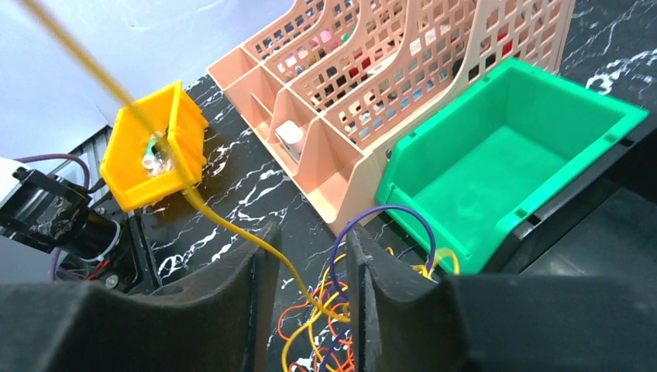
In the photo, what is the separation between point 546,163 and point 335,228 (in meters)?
0.22

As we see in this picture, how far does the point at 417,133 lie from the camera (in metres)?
0.30

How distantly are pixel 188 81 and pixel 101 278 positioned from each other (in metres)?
0.42

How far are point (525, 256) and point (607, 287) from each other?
257mm

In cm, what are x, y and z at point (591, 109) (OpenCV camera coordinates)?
(21.1, -6.4, 26.7)

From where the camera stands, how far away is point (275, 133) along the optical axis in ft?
1.40

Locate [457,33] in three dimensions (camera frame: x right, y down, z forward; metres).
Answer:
(0.148, -0.179, 0.383)

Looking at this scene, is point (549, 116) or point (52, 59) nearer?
point (549, 116)

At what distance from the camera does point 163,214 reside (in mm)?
483

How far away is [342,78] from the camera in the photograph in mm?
443

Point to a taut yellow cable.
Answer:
(232,229)

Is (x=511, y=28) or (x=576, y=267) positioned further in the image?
(x=511, y=28)

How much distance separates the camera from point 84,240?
0.42 meters

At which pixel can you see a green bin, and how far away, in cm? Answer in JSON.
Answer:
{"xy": [503, 147], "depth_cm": 35.2}

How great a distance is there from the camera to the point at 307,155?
1.214 feet

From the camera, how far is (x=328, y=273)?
0.34 meters

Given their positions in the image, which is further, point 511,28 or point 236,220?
point 236,220

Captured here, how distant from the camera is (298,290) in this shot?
1.132ft

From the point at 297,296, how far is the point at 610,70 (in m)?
0.42
